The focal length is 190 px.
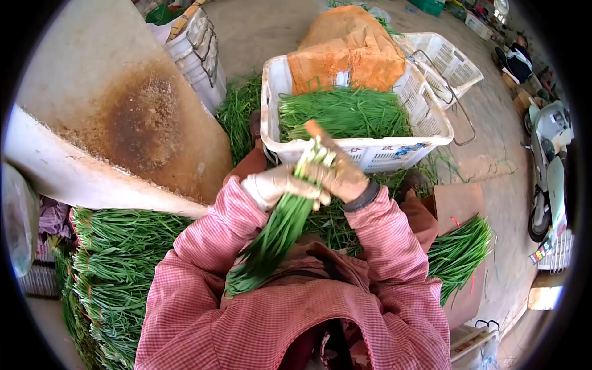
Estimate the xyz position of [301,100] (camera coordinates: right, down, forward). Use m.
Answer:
(0.049, -0.390, 0.790)

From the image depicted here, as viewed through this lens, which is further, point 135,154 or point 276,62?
point 276,62

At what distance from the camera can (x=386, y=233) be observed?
24.5 centimetres

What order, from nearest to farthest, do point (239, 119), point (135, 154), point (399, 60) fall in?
1. point (135, 154)
2. point (399, 60)
3. point (239, 119)

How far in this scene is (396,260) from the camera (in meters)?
0.246

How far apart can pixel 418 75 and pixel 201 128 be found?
89.1cm

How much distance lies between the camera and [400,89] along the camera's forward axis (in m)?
0.739

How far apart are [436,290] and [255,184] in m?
0.344

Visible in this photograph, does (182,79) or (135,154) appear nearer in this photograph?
(135,154)

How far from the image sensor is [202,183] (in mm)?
545

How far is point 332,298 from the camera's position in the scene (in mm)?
199

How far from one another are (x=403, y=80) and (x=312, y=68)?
0.447 m

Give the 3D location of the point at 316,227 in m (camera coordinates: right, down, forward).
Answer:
(0.112, 0.175, 0.806)

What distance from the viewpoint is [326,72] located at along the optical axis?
2.350ft

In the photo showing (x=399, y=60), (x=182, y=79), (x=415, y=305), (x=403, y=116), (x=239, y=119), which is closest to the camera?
(x=415, y=305)

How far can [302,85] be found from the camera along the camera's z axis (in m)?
0.792

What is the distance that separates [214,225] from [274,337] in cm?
18.9

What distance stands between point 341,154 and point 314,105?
0.601 meters

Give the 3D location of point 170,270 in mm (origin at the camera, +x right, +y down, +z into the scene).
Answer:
(-175, 123, 216)

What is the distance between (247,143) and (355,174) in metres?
0.757

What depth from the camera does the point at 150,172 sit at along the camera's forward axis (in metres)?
0.313

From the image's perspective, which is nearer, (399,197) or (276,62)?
(276,62)

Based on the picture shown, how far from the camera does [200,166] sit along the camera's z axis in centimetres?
54.5
